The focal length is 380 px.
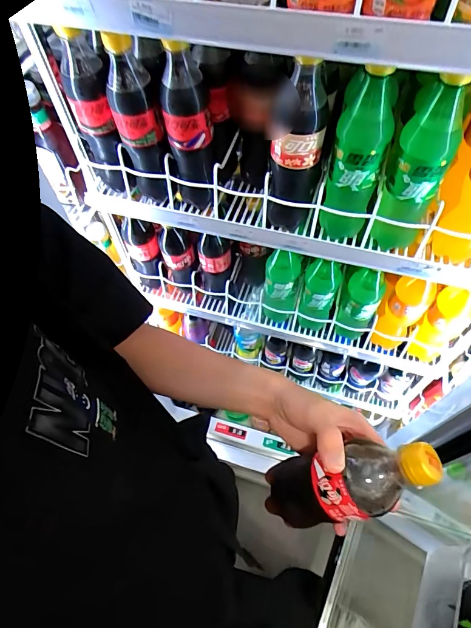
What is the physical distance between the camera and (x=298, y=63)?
1.247 feet

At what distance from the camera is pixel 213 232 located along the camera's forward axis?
58.7 cm

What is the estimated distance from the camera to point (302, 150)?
17.73 inches

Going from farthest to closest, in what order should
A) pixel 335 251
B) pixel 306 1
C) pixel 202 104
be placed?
pixel 335 251, pixel 202 104, pixel 306 1

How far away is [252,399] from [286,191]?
0.313 m

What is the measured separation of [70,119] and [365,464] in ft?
1.949

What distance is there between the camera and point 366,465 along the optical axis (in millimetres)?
311

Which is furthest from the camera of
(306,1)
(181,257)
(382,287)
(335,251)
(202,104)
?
(181,257)

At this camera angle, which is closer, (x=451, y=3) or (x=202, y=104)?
(x=451, y=3)

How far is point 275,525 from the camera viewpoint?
49.62 inches

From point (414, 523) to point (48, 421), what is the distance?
1.181m

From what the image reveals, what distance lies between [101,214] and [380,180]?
471mm

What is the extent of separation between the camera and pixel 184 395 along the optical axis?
44.5cm

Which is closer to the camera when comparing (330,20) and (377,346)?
(330,20)

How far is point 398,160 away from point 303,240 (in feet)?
0.518

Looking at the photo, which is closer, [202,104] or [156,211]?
[202,104]

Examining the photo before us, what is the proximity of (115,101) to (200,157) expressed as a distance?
119 millimetres

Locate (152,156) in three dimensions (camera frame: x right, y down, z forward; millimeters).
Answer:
(-116, -219, 534)

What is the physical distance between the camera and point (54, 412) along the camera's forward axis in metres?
0.274

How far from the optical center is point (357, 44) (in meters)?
0.322

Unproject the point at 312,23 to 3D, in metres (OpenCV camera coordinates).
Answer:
(0.063, -0.239, 0.316)

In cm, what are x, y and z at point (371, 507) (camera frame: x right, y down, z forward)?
(10.7, 15.2, 30.2)

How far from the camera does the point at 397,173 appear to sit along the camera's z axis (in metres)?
0.444
